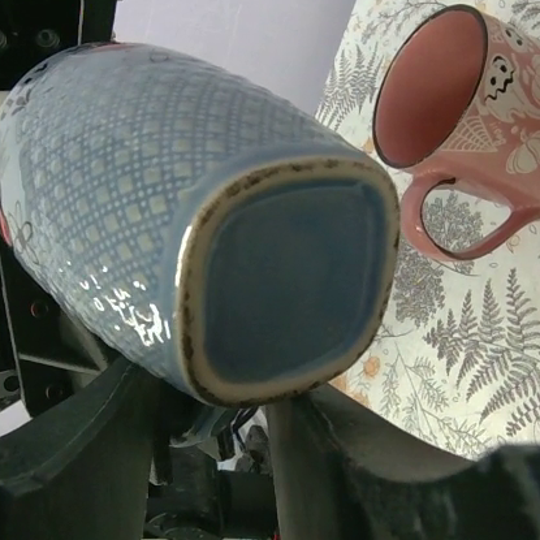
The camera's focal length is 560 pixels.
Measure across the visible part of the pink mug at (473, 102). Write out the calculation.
Actual size ≈ 12.9 cm
Edges: (430, 17), (534, 220)
Size in pixels = √((534 - 430)² + (220 - 17)²) = 228 px
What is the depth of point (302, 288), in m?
0.090
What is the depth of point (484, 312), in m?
0.378
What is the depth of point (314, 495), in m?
0.078
